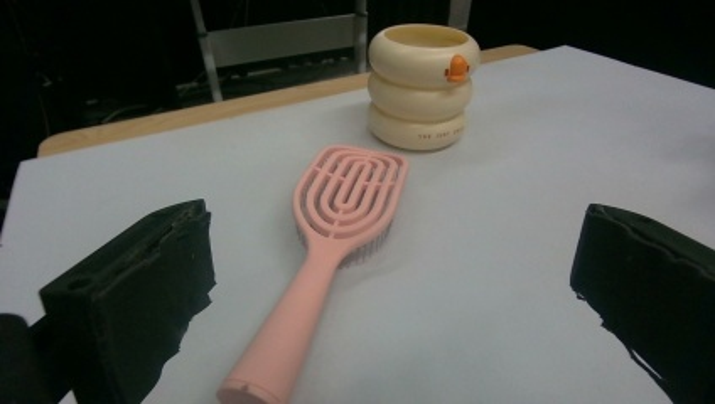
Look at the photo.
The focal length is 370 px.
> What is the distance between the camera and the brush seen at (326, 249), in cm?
Maybe 22.7 cm.
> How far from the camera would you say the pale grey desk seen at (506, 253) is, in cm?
About 26.1 cm.
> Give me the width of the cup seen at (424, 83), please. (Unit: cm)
roughly 9.6 cm
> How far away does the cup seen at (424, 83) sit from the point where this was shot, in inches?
It's 12.4 in away.
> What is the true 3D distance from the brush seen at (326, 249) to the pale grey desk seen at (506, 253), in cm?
Straight line: 13.1 cm.
